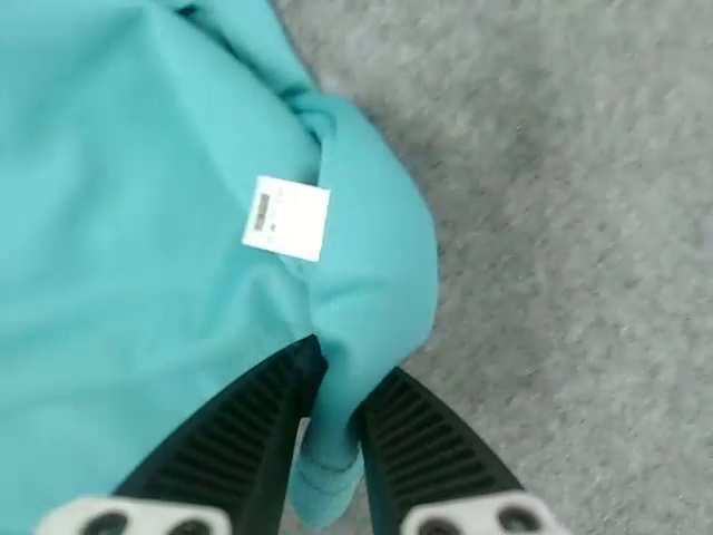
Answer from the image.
The offset in depth of point (216, 190) relative to point (389, 475) is 1.8 in.
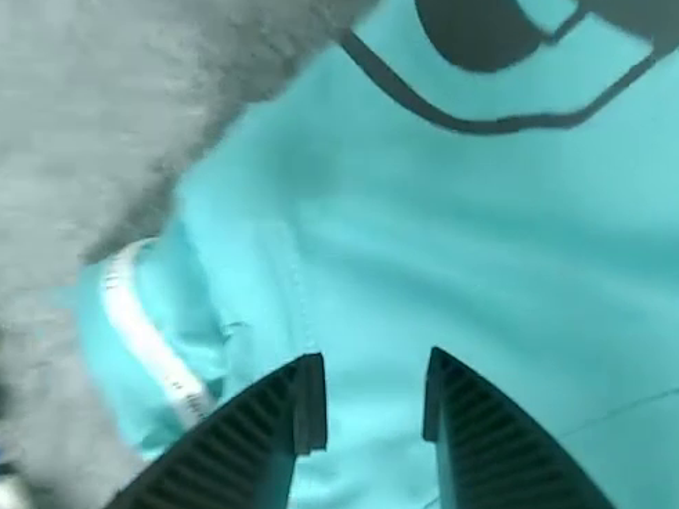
The offset in depth of point (230, 321) relative to point (285, 372) is 2.2 in.
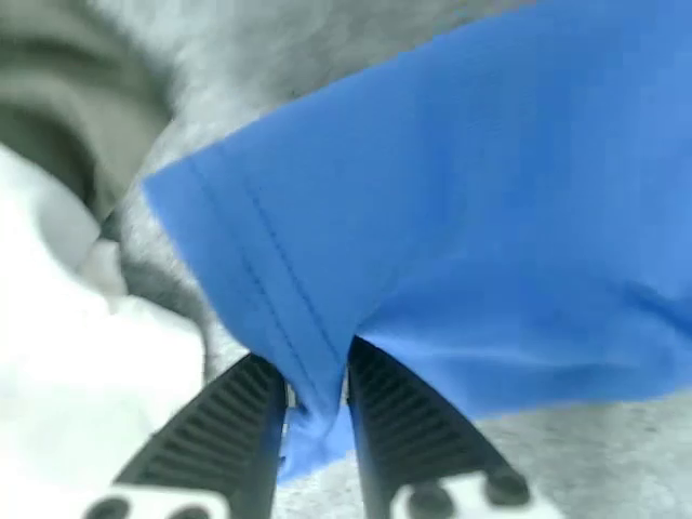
The offset in depth of point (123, 207) relative to point (509, 480) is 3.4 in.
